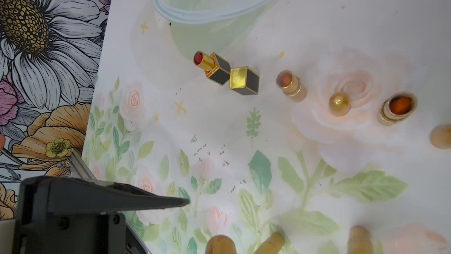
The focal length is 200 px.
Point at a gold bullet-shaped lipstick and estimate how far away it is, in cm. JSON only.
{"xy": [216, 67], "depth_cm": 25.1}
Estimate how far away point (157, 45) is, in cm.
37.1
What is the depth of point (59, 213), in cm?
11.9
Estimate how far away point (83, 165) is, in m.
0.561
